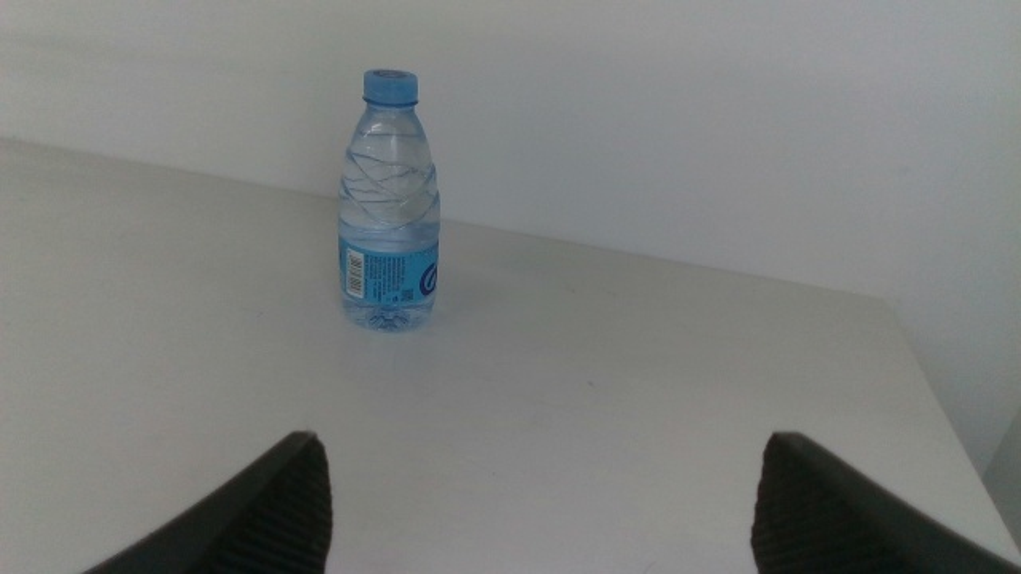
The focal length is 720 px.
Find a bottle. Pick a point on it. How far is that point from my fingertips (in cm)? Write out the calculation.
Where the fingertips would meet: at (552, 479), depth ≈ 11.9 cm
Bottle: at (388, 220), depth ≈ 44.3 cm
Forward = object depth - fingertip depth = 44.3 - 11.9 = 32.4 cm
Right of the fingertips ≈ -8.2 cm
Down from the fingertips ≈ -7.2 cm
Distance = √(forward² + right² + down²) = √(32.4² + (-8.2)² + (-7.2)²) = 34.2 cm
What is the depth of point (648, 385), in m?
0.47
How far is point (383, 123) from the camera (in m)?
0.43
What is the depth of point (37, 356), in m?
0.41
